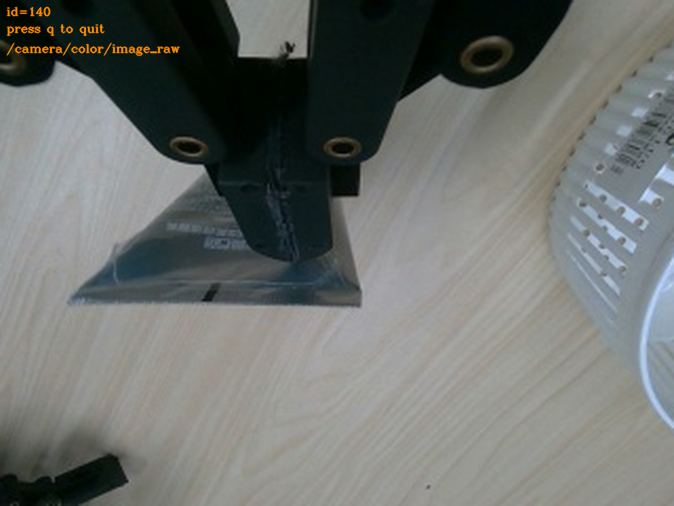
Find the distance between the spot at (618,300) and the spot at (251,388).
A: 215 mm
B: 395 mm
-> A
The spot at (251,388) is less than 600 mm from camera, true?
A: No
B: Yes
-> B
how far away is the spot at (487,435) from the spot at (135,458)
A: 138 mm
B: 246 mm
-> B
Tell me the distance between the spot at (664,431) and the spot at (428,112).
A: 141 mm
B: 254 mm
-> B
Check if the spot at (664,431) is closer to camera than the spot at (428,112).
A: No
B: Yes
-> A
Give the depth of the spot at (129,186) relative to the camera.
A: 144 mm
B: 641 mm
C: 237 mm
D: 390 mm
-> C
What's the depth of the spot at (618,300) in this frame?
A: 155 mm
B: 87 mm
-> A
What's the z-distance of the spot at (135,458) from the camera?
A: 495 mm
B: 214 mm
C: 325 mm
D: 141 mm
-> C
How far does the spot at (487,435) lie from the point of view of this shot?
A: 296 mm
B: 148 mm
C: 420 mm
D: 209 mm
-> A
